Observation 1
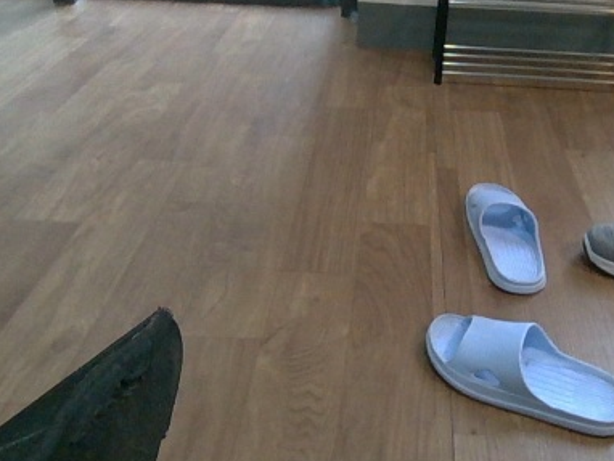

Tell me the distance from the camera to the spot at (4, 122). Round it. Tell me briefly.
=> Roughly 135 centimeters from the viewpoint.
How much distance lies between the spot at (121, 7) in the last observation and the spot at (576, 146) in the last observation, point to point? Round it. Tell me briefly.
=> approx 150 centimeters
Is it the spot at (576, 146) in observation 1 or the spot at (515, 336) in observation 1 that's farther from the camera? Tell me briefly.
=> That's the spot at (576, 146) in observation 1.
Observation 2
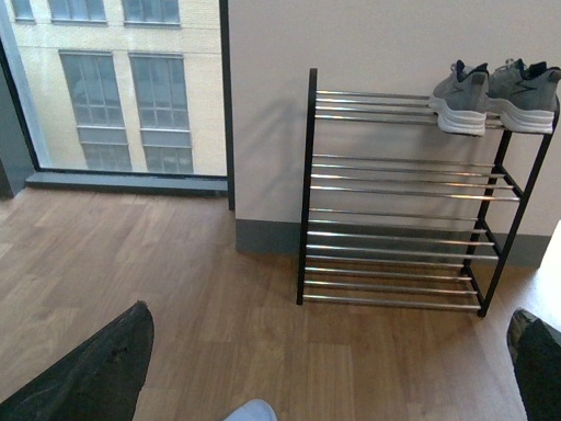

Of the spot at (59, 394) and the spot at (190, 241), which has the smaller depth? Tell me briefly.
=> The spot at (59, 394) sits closer.
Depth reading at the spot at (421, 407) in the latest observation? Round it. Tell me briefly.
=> Depth: 83 centimeters.
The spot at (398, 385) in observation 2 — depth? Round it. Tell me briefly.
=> About 88 centimeters from the camera.
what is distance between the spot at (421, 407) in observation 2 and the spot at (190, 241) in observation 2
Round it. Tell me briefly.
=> Around 81 centimeters.
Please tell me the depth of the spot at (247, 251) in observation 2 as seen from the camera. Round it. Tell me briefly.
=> Around 130 centimeters.
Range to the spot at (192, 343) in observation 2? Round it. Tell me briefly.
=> 98 centimeters, roughly.
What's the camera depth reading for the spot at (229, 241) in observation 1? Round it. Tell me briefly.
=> Looks like 96 centimeters.
